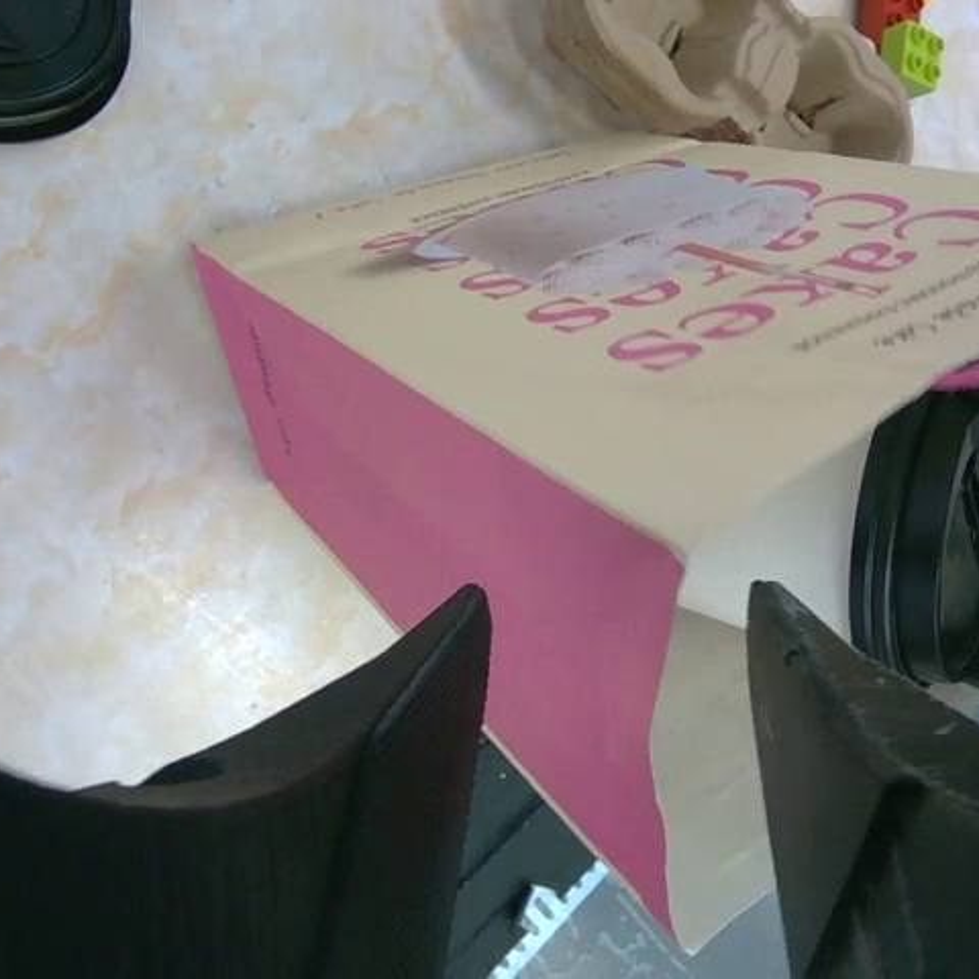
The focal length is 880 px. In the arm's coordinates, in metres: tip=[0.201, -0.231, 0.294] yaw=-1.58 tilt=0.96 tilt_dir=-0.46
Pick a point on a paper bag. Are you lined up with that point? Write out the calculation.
Paper bag: pixel (523, 437)
Where the gripper would land if it went straight down: (618, 604)
Offset right in the image ~ -0.009 m
Offset up in the image ~ 0.028 m
Image right, in the arm's axes = (cos(yaw), sin(yaw)) = (cos(-1.58), sin(-1.58)) = (-0.009, -1.000)
Image up, in the arm's axes = (-sin(yaw), cos(yaw)) = (1.000, -0.009)
Move = offset right * image right + offset up * image up = -0.009 * (-0.009, -1.000) + 0.028 * (1.000, -0.009) = (0.028, 0.009) m
Target = tip + move = (0.201, -0.231) + (0.028, 0.009) = (0.229, -0.222) m
Length of the move = sqrt(0.028**2 + 0.009**2) = 0.029 m
Lined up (within 0.02 m)? 0.029 >= 0.02, so no
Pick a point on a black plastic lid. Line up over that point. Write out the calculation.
Black plastic lid: pixel (1, 70)
Where the gripper would land if it went straight down: (618, 604)
Offset right in the image ~ -0.096 m
Offset up in the image ~ 0.151 m
Image right, in the arm's axes = (cos(yaw), sin(yaw)) = (cos(-1.58), sin(-1.58)) = (-0.009, -1.000)
Image up, in the arm's axes = (-sin(yaw), cos(yaw)) = (1.000, -0.009)
Move = offset right * image right + offset up * image up = -0.096 * (-0.009, -1.000) + 0.151 * (1.000, -0.009) = (0.152, 0.095) m
Target = tip + move = (0.201, -0.231) + (0.152, 0.095) = (0.353, -0.136) m
Length of the move = sqrt(0.152**2 + 0.095**2) = 0.179 m
Already lined up (within 0.02 m)? 0.179 >= 0.02, so no
